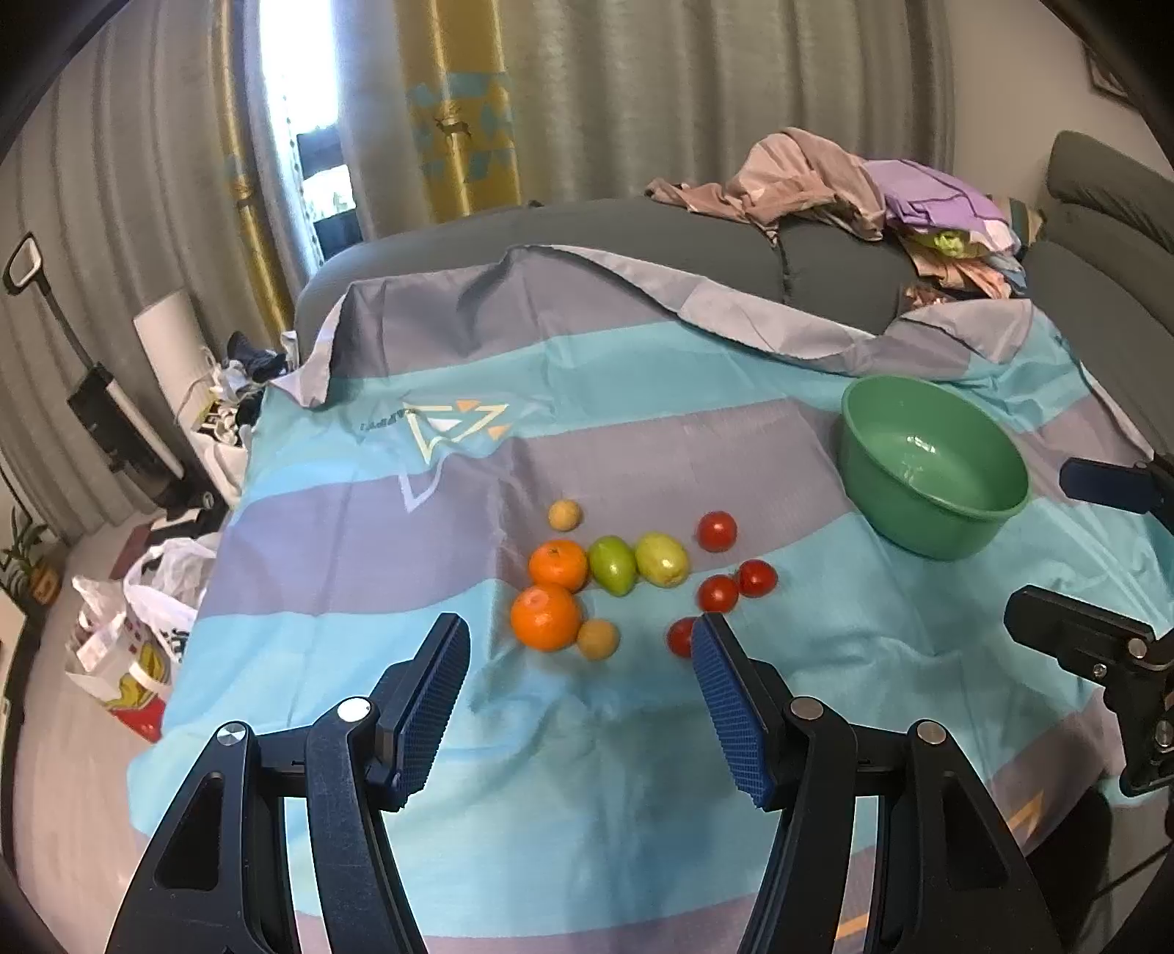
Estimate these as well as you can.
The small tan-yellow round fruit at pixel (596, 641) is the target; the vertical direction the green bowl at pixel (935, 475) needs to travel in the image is down.
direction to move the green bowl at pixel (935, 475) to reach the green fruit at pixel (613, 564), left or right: left
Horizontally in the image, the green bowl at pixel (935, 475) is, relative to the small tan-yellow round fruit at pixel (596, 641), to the right.
